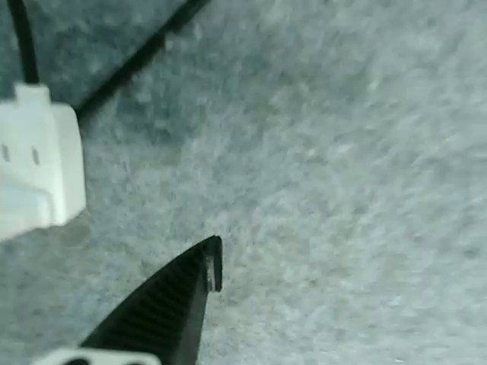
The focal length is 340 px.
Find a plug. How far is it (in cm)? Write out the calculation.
Position in the image: (42, 193)
Edge pixels: (42, 85), (42, 227)
Size in the image = 227 - 85 = 142 px
Physical size ~ 5.6 cm
Distance from the camera = focal length * physical size / size in the image = 340 * 5.6 / 142 = 13.4 cm
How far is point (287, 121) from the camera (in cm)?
14.9
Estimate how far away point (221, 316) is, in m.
0.177
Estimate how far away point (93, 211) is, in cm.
16.0
